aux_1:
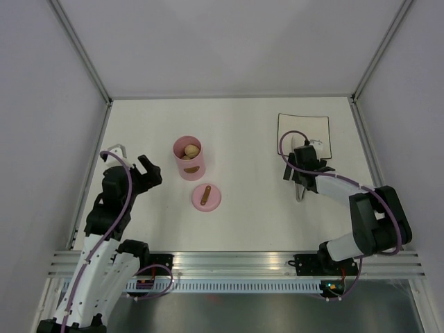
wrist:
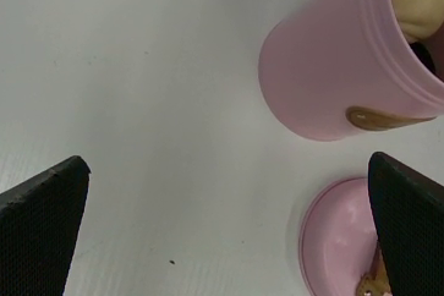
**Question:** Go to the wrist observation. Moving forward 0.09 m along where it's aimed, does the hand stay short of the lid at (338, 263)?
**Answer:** no

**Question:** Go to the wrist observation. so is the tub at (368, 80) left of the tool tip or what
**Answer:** no

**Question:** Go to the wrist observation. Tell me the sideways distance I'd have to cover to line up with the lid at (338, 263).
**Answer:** right by 0.078 m

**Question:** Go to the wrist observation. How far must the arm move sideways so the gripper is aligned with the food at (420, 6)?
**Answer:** right by 0.119 m

